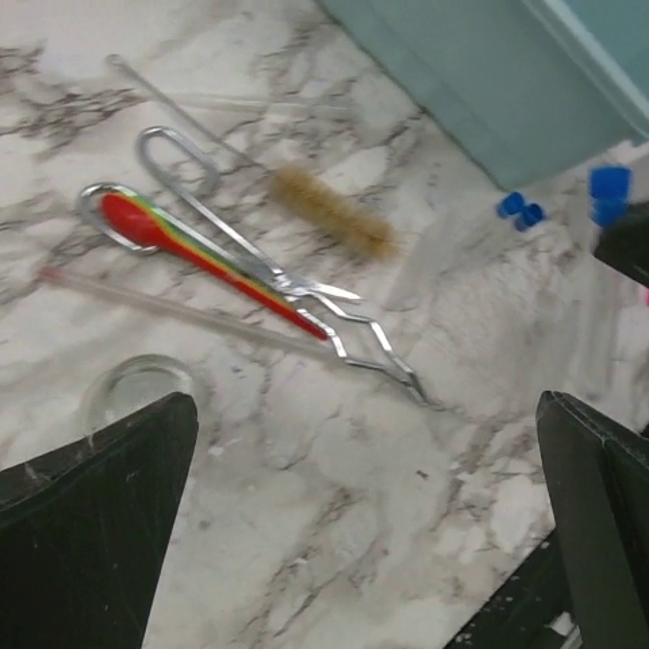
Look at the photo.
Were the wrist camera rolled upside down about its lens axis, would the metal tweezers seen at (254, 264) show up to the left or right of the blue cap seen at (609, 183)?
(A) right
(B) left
(A)

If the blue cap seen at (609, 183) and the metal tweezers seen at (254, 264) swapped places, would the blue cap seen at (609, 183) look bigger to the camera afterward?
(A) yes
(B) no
(B)

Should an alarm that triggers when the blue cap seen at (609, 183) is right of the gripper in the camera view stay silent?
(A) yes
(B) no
(B)

